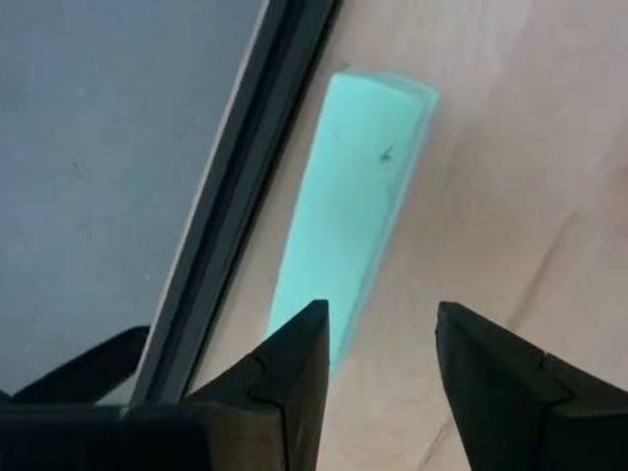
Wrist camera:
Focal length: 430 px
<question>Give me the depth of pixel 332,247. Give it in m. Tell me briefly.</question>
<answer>Pixel 332,247 sits 0.133 m from the camera.</answer>
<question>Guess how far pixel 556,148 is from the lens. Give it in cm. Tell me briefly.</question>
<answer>The z-distance from the camera to pixel 556,148 is 15.1 cm.</answer>
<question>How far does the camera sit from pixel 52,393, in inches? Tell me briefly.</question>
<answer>The distance between the lens and pixel 52,393 is 9.7 in.</answer>
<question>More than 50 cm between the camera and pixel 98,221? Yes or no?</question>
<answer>Yes</answer>
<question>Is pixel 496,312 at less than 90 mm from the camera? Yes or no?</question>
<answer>No</answer>
